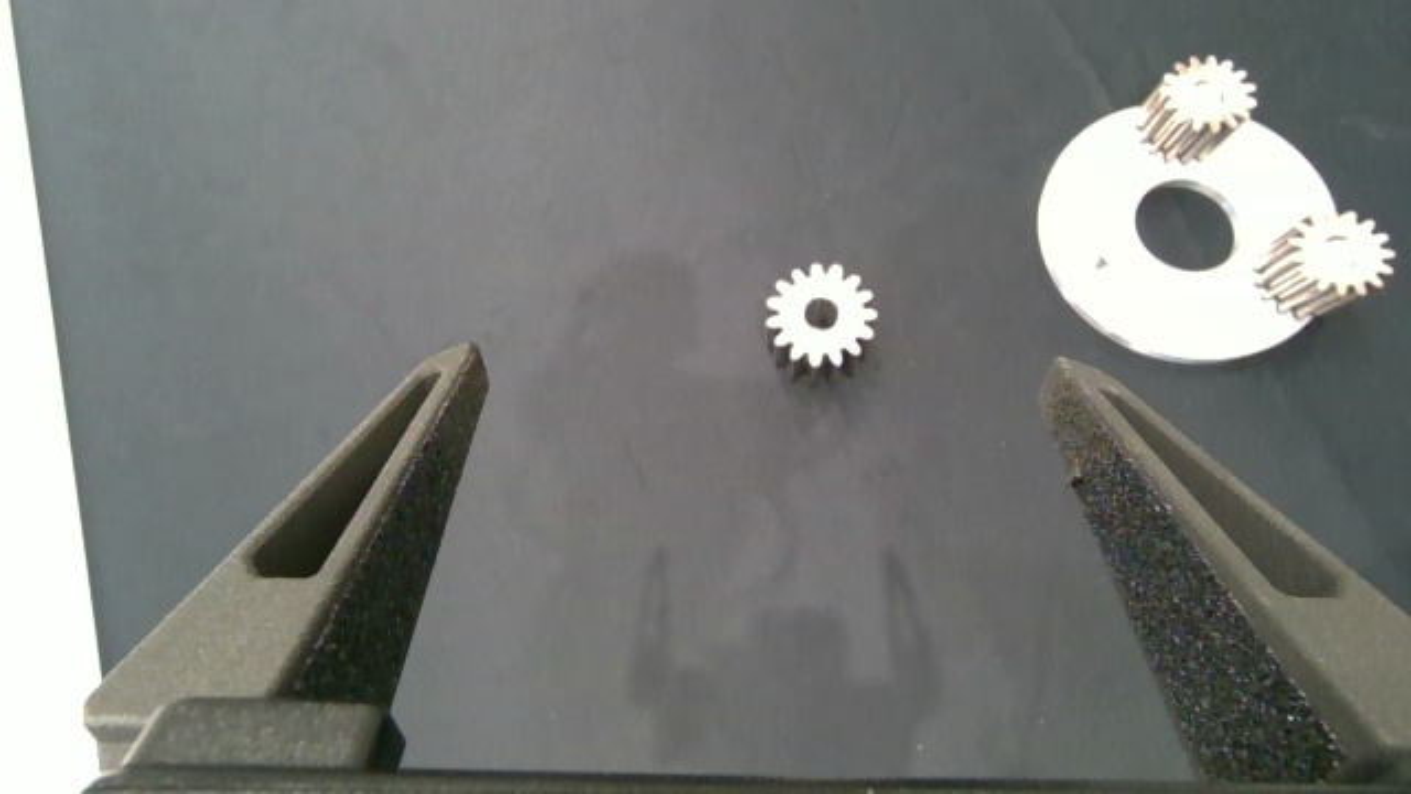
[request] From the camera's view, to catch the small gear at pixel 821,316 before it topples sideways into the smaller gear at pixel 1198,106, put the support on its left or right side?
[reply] right
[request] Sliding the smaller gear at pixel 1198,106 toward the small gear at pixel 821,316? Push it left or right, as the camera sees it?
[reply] left
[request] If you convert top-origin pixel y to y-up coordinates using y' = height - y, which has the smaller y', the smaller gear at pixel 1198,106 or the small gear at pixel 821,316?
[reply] the small gear
